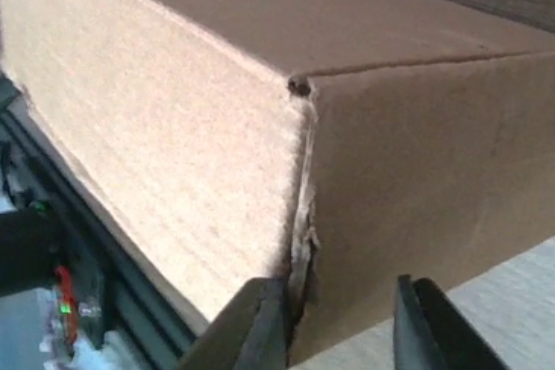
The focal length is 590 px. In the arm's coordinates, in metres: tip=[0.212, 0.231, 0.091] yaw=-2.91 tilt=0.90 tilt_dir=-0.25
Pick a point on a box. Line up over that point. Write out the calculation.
Box: pixel (270, 112)
Where the gripper would land: (344, 310)
Error right in the image: about -0.003 m
Error up in the image: about 0.032 m
Image right, in the arm's axes = (cos(yaw), sin(yaw)) = (cos(-2.91), sin(-2.91)) = (-0.973, -0.230)
Image up, in the arm's axes = (-sin(yaw), cos(yaw)) = (0.230, -0.973)
Move = error right * image right + error up * image up = -0.003 * (-0.973, -0.230) + 0.032 * (0.230, -0.973) = (0.010, -0.030) m
New position = tip + move = (0.212, 0.231) + (0.010, -0.030) = (0.222, 0.201) m
Length of the move = sqrt(0.010^2 + (-0.030)^2) = 0.032 m
Already lined up (within 0.02 m)? 0.032 >= 0.02, so no
